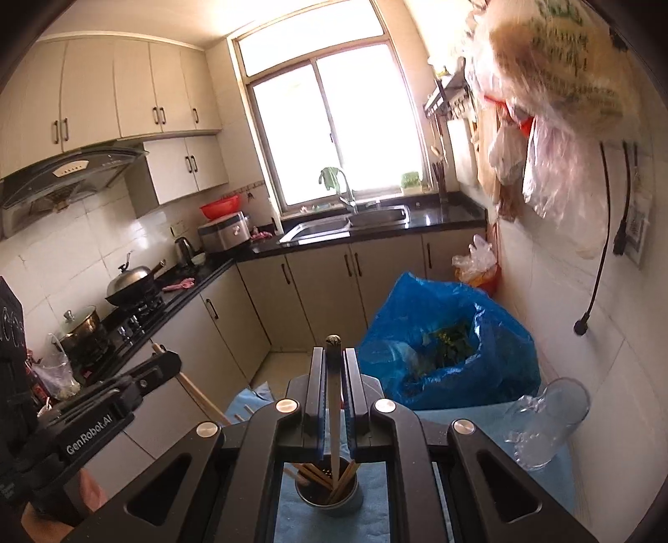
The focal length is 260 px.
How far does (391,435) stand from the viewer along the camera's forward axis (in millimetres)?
70

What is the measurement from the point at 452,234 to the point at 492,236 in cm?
20.7

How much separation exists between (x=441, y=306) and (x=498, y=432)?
35.6cm

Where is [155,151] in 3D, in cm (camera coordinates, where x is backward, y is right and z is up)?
(-110.3, -104.4, 82.3)

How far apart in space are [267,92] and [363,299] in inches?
66.42

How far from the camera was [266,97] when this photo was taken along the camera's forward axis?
1.50m

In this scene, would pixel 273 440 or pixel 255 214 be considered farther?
pixel 255 214

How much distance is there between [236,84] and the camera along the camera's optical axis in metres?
1.38

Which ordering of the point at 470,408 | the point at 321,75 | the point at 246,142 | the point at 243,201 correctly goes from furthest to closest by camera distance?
the point at 243,201 > the point at 246,142 > the point at 321,75 > the point at 470,408

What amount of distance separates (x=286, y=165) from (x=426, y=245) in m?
1.24

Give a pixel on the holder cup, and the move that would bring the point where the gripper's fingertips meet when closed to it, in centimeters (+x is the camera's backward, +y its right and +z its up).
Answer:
(330, 499), offset (-11.7, 0.0, -23.2)

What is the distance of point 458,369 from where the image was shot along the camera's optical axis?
1.431 feet

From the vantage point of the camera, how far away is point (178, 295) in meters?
1.15

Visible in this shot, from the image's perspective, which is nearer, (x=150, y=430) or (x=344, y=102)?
(x=150, y=430)

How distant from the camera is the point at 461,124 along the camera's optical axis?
926 mm

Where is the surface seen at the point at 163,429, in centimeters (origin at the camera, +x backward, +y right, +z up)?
(-84.1, -74.6, -62.4)

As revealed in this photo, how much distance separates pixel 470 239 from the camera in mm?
1078

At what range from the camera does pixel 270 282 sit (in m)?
1.51
